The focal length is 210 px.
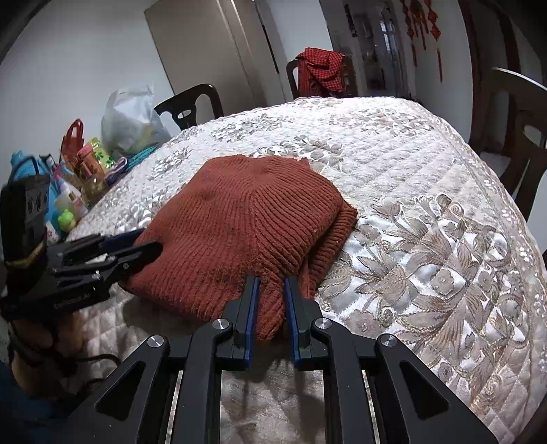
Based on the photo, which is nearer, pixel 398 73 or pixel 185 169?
pixel 185 169

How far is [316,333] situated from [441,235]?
147 mm

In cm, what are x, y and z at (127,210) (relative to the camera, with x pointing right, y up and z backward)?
(-28.3, 2.4, -34.4)

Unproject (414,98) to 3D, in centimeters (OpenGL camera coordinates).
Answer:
(216.9, 193.1, -233.8)

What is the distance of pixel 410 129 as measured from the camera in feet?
0.995

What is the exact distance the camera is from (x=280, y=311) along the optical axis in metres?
0.116

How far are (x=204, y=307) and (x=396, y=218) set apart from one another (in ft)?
0.559

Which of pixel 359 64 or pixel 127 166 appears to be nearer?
pixel 127 166

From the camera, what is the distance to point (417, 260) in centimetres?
13.3

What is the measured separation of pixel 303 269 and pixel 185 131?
80.8 centimetres

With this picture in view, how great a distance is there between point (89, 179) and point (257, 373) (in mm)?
758

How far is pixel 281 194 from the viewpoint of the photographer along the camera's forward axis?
0.171 meters

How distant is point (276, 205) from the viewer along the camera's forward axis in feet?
0.529

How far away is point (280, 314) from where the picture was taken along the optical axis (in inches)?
4.51

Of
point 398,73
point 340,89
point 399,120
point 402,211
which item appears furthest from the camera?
point 398,73

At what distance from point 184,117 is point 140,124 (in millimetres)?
226

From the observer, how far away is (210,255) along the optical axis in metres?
0.142

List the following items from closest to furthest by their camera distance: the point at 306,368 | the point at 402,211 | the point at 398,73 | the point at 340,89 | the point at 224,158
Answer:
the point at 306,368 < the point at 402,211 < the point at 224,158 < the point at 340,89 < the point at 398,73

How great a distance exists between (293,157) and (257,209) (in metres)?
0.173

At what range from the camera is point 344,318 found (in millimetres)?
120

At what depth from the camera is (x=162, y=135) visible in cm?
86.2

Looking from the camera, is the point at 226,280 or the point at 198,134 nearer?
the point at 226,280

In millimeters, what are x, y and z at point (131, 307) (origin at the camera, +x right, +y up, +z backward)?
(-142, -85, -166)
